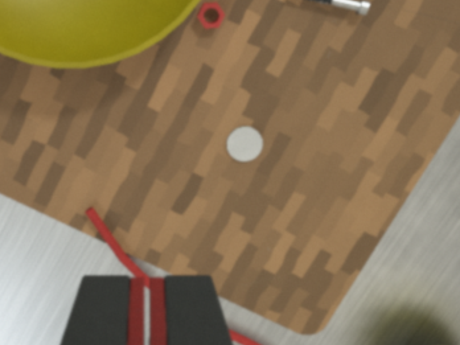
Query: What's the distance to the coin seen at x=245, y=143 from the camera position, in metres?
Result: Maybe 0.403 m.
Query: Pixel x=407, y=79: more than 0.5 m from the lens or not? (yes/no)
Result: no
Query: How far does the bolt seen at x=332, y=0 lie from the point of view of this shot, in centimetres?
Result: Its depth is about 37.6 cm.
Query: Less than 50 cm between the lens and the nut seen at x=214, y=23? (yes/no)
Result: yes
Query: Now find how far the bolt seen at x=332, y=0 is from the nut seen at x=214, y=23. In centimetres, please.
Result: About 6.3 cm.
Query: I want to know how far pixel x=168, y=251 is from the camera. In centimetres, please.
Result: 42.2 cm.
